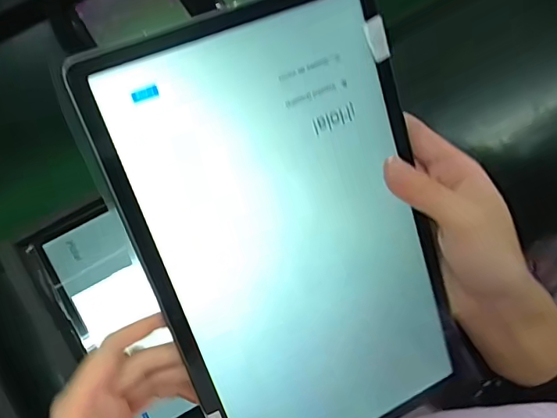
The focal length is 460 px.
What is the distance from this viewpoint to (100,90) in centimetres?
20.5

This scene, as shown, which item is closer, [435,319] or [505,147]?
[435,319]

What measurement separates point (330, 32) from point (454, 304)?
177 millimetres

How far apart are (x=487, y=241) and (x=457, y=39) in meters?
1.029

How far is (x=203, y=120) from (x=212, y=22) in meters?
0.046

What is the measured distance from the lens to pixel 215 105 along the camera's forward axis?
23.4 cm

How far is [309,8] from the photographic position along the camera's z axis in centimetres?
25.4

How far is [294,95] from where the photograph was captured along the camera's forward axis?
0.824ft

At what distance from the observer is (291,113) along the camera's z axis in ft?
0.827

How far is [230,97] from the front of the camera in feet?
0.781

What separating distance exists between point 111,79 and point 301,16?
10.4cm

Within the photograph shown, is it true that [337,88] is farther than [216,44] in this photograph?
Yes

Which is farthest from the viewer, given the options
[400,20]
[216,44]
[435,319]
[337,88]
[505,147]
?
[400,20]

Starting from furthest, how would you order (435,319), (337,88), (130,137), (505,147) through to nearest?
(505,147) > (435,319) > (337,88) > (130,137)

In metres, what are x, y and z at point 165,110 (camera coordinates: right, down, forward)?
(-0.055, -0.046, 0.221)

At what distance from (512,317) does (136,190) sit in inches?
9.16

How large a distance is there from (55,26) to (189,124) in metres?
0.633

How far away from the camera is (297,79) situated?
9.88 inches

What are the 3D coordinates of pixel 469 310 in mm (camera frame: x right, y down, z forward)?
(114, 64, 298)

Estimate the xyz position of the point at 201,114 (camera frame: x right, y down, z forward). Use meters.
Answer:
(-0.039, -0.046, 0.231)

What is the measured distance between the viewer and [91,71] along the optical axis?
20.4 centimetres

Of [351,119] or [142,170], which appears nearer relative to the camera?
[142,170]

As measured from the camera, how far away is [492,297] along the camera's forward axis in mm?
286
